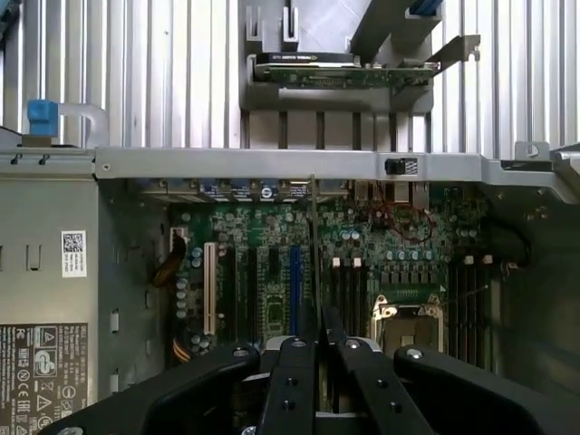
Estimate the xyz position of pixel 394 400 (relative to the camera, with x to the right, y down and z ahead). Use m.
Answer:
(0.023, 0.039, 0.078)

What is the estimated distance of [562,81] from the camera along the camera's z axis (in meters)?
0.416

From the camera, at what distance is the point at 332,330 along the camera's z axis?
0.128 metres

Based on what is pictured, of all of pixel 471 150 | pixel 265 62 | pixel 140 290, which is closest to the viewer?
pixel 140 290

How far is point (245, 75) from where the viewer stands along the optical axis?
0.370 metres

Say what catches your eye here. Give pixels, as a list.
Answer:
- stick (316, 259)

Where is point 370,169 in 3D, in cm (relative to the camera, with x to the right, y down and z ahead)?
(4.8, -3.1, 21.0)

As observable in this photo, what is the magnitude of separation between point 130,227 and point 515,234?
340mm

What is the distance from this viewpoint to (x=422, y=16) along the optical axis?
13.46 inches

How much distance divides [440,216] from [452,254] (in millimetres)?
42

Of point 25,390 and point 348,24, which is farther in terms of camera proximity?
point 348,24

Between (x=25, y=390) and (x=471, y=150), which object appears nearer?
(x=25, y=390)

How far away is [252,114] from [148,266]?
18.7 cm

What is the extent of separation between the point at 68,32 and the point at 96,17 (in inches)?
1.25

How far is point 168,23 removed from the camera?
1.207 feet

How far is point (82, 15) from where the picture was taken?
36.0 cm

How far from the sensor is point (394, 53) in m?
0.378

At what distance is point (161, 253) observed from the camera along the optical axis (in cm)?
33.3
